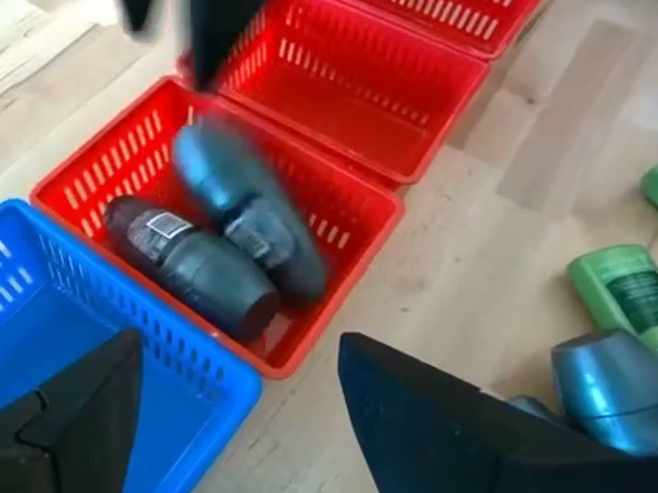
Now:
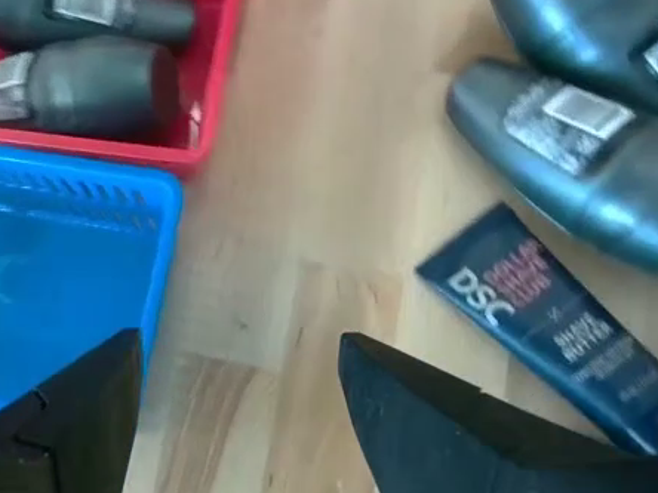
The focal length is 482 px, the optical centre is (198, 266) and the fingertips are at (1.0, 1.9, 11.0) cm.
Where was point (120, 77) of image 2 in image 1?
[235, 289]
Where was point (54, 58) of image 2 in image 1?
[203, 242]
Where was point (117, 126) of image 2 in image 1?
[211, 315]
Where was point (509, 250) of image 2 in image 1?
out of view
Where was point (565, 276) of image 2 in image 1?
out of view
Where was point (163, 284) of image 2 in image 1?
[212, 459]
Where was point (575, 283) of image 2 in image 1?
out of view
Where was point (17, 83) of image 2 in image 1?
[166, 237]
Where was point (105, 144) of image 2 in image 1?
[201, 320]
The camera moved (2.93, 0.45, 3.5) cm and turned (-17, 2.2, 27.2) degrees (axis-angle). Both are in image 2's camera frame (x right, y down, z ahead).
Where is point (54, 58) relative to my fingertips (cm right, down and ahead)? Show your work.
Match in image 1: (203, 242)
Lens distortion: small
With the camera's turn undone = (203, 242) rotated by (17, -2.2, -27.2) degrees = (138, 102)
Shift in x = 138 - 54 = 84 px
Pixels from centre = 138 - 198 = -60 px
Depth = (focal length * move right - pixels from centre * move ahead) / shift = (482 * 2.93 - (-60) * 3.5) / 84 = (1412.26 - (-210)) / 84 = 1622.26 / 84 = 19.3 cm
Right of the camera = (x - centre x) * depth / focal length = (54 - 198) * 19.3 / 482 = -5.8 cm
Down from the camera = (y - centre y) * depth / focal length = (58 - 266) * 19.3 / 482 = -8.3 cm
Offset = (right, down, depth) - fingertips = (-5.8, -8.3, 19.3) - (1.0, 1.9, 11.0) = (-6.8, -10.2, 8.3) cm
Would closing now pinch that exact spot? no
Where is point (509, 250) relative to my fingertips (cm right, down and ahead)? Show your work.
Match in image 1: out of view, so can't triangulate
Depth by eye ≈ 19.1 cm
Right of the camera ≈ 12.5 cm
Down from the camera ≈ -0.6 cm
Offset = (right, down, depth) - fingertips = (12.5, -0.6, 19.1) - (1.0, 1.9, 11.0) = (11.5, -2.5, 8.1) cm
Would closing now pinch that exact spot? no
